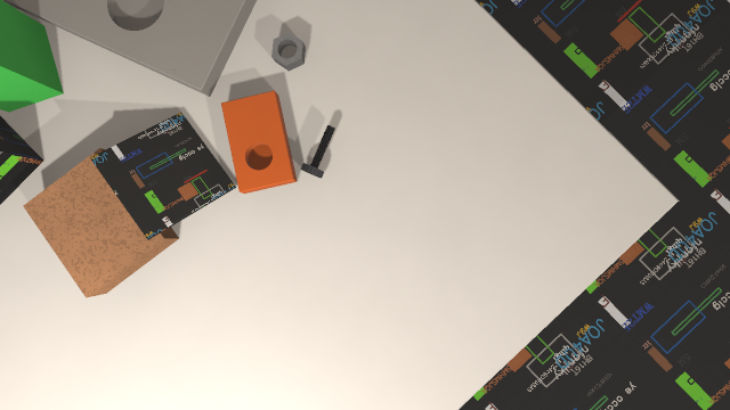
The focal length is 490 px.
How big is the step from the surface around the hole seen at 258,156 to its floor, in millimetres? 11mm.
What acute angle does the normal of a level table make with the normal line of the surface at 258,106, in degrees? 0°.
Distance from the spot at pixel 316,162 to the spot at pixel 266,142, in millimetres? 45mm.
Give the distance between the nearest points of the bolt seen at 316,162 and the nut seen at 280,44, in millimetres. 60mm.
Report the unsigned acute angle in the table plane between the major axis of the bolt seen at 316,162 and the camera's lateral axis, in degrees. 67°.
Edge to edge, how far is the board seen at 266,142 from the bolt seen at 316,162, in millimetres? 7mm.
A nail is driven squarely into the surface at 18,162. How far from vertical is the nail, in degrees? 90°.
